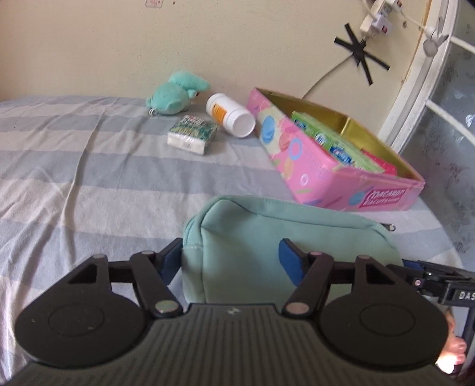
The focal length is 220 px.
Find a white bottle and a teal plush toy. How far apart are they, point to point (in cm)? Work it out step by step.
White bottle: at (236, 119), depth ≈ 33.7 cm
Teal plush toy: at (172, 98), depth ≈ 34.5 cm
Difference across the image ≈ 11.8 cm
Depth difference = 34.5 - 33.7 = 0.8 cm
Straight-line distance = √(difference across the image² + depth difference²) = √(11.8² + 0.8²) = 11.8 cm
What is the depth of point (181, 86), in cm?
36.1
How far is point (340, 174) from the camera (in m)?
0.23
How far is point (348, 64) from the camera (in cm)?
45.7
